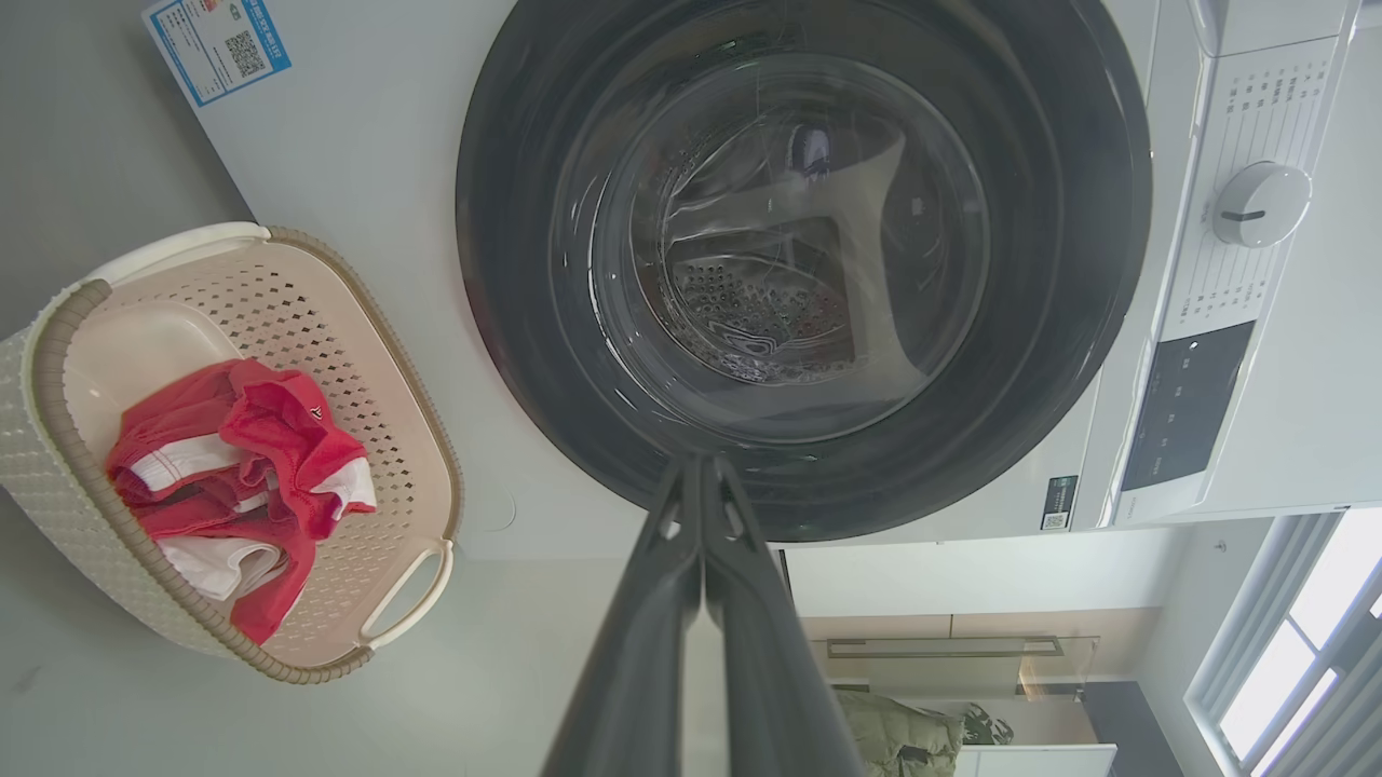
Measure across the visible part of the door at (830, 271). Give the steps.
True size ≈ 44.7 cm
Opposite edges: (462, 271), (1139, 271)
Apparent size = 1139 − 462 = 677 px
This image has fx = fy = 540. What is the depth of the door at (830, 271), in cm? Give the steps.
Distance = focal length × true size ÷ apparent size = 540 × 44.7 ÷ 677 = 35.7 cm
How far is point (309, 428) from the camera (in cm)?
32.7
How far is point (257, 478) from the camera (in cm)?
30.5
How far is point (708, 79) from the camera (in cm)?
35.4
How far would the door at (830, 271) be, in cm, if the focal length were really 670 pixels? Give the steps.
Distance = focal length × true size ÷ apparent size = 670 × 44.7 ÷ 677 = 44.2 cm
